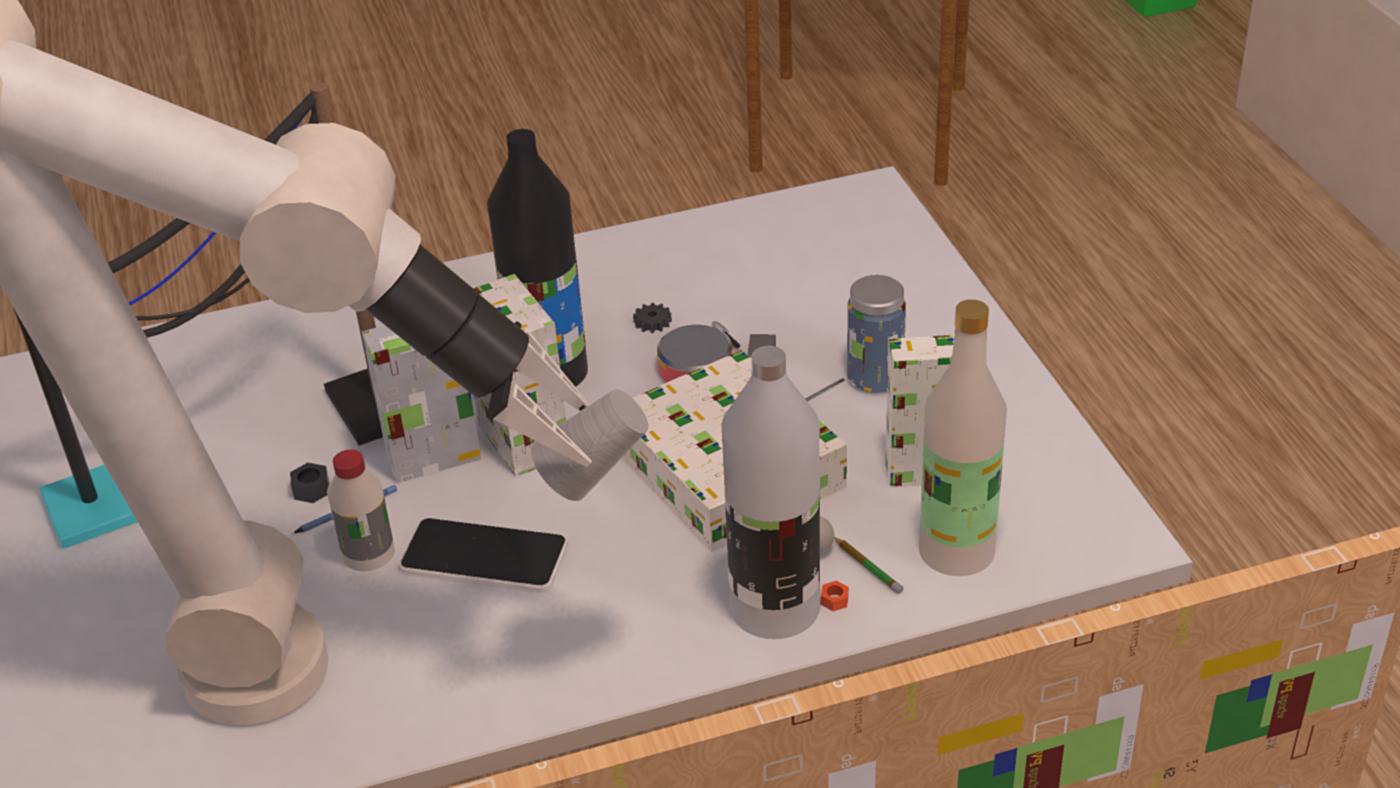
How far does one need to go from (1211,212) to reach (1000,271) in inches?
18.33

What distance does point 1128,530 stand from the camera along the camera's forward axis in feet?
6.030

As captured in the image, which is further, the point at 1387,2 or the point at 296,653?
the point at 1387,2

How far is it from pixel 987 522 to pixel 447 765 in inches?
22.08

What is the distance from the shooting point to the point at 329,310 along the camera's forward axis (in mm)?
1427

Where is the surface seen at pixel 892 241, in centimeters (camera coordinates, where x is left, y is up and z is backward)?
(-23.7, 18.8, -224.6)

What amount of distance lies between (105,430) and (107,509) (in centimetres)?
44.1

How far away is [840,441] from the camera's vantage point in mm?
1871

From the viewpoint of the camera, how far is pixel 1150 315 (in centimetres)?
332.1

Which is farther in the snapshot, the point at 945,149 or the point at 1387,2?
the point at 945,149

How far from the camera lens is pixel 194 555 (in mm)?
1589

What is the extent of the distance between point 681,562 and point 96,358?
24.77 inches

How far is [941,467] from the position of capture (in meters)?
1.718

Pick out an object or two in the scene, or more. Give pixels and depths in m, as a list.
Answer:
- nut [309,482]: 1.948 m
- bottle [963,454]: 1.697 m

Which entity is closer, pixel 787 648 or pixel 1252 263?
pixel 787 648

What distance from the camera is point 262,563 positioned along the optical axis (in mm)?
1658

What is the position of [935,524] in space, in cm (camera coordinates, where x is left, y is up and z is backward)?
(-22.9, -12.7, -176.9)

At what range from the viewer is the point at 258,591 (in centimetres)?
163.6
